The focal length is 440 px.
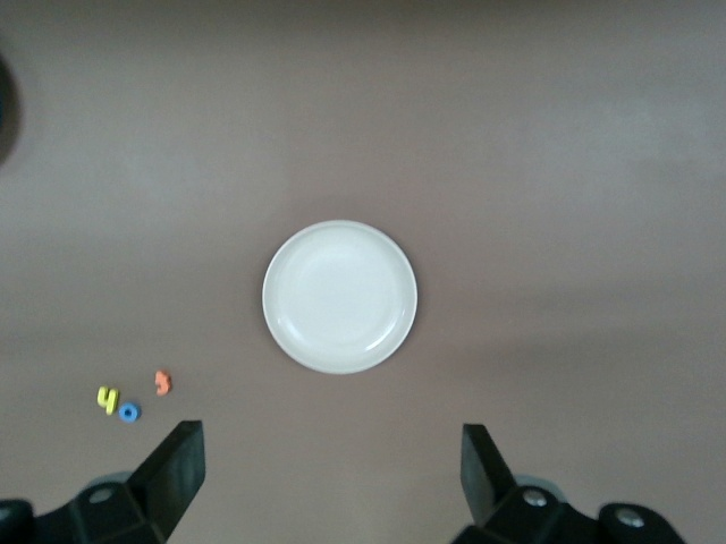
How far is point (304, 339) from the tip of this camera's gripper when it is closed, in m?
0.434

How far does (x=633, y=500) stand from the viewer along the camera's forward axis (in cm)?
62.8

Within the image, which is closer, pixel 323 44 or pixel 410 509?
pixel 323 44

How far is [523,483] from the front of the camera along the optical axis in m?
0.624

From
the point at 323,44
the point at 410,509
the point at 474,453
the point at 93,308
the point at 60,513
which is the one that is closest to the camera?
the point at 60,513

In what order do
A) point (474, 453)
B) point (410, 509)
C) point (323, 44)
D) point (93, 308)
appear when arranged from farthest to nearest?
point (410, 509) → point (93, 308) → point (323, 44) → point (474, 453)

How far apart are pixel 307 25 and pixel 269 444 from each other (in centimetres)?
56.1

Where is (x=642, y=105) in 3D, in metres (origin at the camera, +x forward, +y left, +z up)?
(0.559, -0.356, 0.216)

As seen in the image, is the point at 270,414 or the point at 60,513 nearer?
the point at 60,513

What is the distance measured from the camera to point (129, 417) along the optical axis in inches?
23.79

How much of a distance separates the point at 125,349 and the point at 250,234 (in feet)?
0.781

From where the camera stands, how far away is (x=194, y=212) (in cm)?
57.5

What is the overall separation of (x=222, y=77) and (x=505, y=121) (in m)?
0.364

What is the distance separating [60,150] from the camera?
0.563 m

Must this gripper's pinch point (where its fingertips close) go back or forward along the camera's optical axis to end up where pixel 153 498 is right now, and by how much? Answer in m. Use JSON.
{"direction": "back", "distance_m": 0.049}

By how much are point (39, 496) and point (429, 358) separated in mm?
594

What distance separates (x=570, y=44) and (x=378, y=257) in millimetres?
363

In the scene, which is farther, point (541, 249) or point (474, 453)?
point (541, 249)

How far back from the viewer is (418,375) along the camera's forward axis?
1.984 feet

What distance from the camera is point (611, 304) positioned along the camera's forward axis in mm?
593

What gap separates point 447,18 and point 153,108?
1.275 ft

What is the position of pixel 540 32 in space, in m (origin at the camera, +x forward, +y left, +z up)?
(0.547, -0.220, 0.304)

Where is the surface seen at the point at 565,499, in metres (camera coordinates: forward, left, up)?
(0.627, -0.288, -0.326)

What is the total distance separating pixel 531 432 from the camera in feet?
2.020

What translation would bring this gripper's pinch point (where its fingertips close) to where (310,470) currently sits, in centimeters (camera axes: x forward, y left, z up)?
(45.9, 6.8, -22.1)

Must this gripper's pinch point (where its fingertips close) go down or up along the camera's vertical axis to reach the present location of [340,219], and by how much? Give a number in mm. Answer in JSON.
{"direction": "up", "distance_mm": 131}

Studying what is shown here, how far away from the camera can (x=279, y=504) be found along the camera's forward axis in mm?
629
